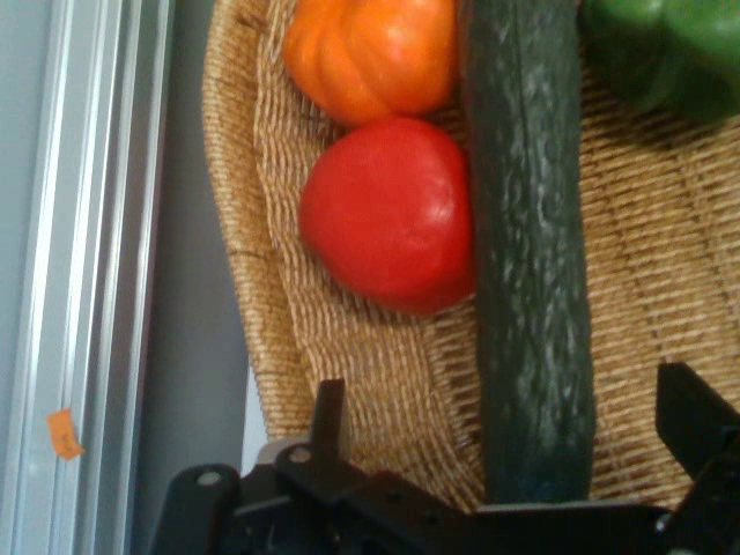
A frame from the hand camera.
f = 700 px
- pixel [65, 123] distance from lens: 47.6 cm
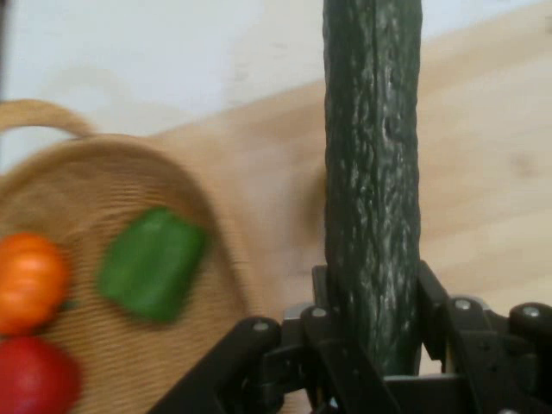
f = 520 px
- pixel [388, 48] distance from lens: 16.2 cm
